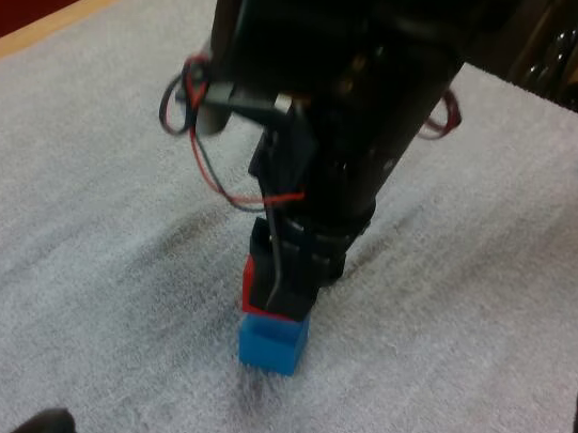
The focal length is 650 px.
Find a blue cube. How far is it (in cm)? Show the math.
Location: (271, 345)
Edges: (239, 344), (304, 346)
Size in pixels = √((304 − 239)² + (346 − 344)²) = 65 px
Actual size ≈ 4.2 cm
Depth = focal length × actual size ÷ size in pixels = 650 × 4.2 ÷ 65 = 42.0 cm
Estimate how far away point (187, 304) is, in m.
0.462
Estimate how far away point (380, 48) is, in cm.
23.2
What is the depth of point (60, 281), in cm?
47.1
